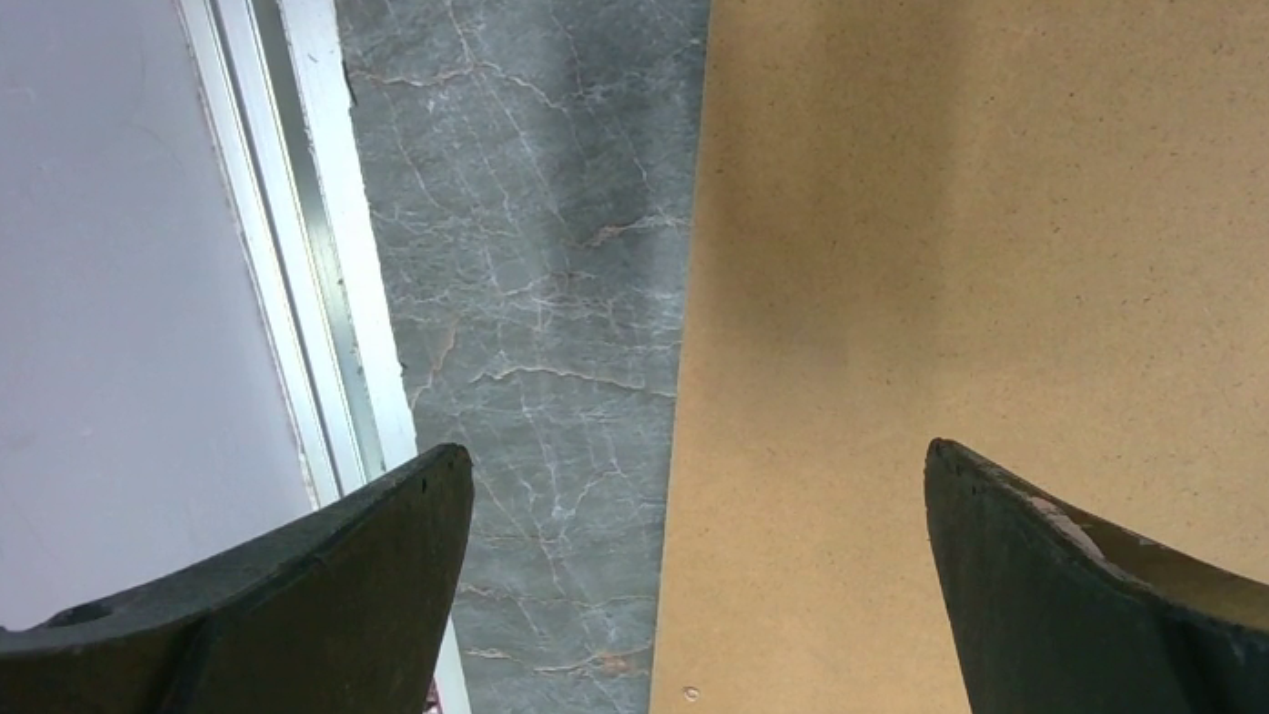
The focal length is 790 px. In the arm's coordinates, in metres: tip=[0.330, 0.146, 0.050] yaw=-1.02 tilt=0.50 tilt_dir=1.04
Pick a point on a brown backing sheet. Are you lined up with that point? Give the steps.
Brown backing sheet: at (1080, 224)
Where the gripper would land: (737, 369)
Error right in the picture ≈ 0.067 m
Error up in the picture ≈ 0.039 m
Picture right, in the arm's axes = (cos(yaw), sin(yaw)) = (cos(-1.02), sin(-1.02)) = (0.523, -0.852)
Picture up, in the arm's axes = (-sin(yaw), cos(yaw)) = (0.852, 0.523)
Move = error right · picture right + error up · picture up = 0.067 · (0.523, -0.852) + 0.039 · (0.852, 0.523) = (0.068, -0.037) m
Goal = tip + move = (0.330, 0.146) + (0.068, -0.037) = (0.398, 0.109) m
Length of the move = √(0.068² + (-0.037)²) = 0.077 m
Lined up (within 0.02 m)? 0.077 ≥ 0.02, so no
